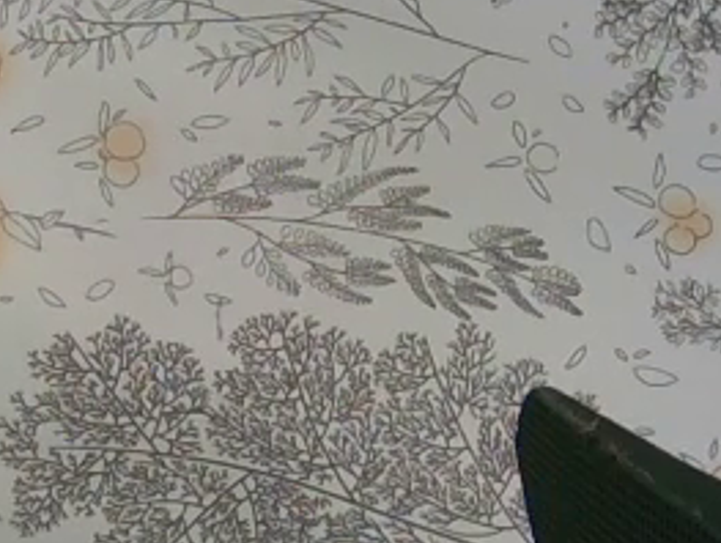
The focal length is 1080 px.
Input: I need the actual distance from the surface at (78, 451) to the surface at (130, 119), not the on-screen one.
A. 83 millimeters
B. 46 millimeters
Output: A
Input: How far away from the viewer does the surface at (78, 451) sit?
A. 108 millimeters
B. 259 millimeters
C. 167 millimeters
D. 402 millimeters
Output: B
Input: From this vantage point, how far off is the surface at (486, 97)?
A. 183 millimeters
B. 282 millimeters
Output: B
Input: Quick check: how far is the surface at (486, 97) from the surface at (535, 198)?
A. 7 millimeters
B. 29 millimeters
C. 14 millimeters
Output: B
Input: What is the distance between the camera and the surface at (535, 198)?
A. 150 millimeters
B. 534 millimeters
C. 283 millimeters
D. 1007 millimeters
Output: C
Input: What distance separates the surface at (604, 426) from the camera?
A. 246 millimeters
B. 131 millimeters
Output: B
Input: What is the depth value of the surface at (130, 119)?
A. 501 millimeters
B. 265 millimeters
C. 141 millimeters
Output: B
